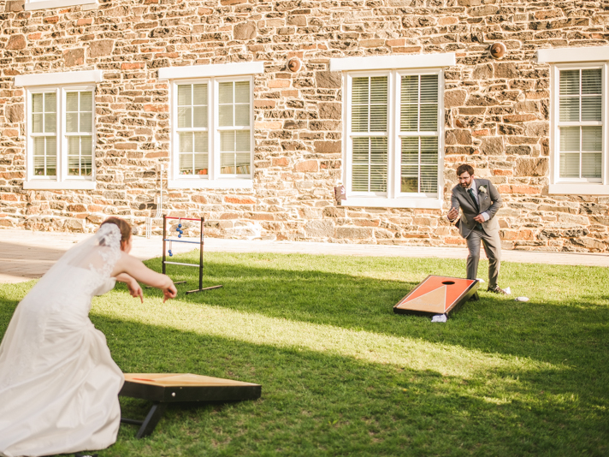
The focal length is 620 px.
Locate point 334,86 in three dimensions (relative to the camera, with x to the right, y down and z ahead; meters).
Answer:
(0.60, -2.82, 12.34)

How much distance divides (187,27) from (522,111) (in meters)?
6.97

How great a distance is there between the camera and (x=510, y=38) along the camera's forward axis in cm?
1156

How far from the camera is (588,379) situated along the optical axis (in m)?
4.56

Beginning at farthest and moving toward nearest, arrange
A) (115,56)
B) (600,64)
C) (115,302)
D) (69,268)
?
1. (115,56)
2. (600,64)
3. (115,302)
4. (69,268)

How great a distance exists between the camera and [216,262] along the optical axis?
976cm

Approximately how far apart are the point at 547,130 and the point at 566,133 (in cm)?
40

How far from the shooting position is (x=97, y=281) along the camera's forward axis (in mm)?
3690

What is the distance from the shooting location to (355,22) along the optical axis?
482 inches

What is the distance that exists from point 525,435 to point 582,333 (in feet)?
9.06

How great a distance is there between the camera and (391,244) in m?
12.3

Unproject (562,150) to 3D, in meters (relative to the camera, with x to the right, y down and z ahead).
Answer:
(4.76, -1.44, 11.60)

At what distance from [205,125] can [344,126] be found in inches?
119

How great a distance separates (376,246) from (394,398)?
8.16 m

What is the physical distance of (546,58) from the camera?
447 inches

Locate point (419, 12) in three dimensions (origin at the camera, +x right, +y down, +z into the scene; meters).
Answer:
(2.20, -4.13, 11.96)

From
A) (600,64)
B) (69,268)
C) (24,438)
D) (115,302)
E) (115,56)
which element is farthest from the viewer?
(115,56)

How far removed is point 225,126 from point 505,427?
1049 cm

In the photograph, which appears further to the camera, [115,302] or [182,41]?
[182,41]

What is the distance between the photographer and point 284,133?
12627 millimetres

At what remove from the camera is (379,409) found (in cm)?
389

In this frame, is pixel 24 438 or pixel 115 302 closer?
pixel 24 438

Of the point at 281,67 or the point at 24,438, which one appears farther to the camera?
the point at 281,67
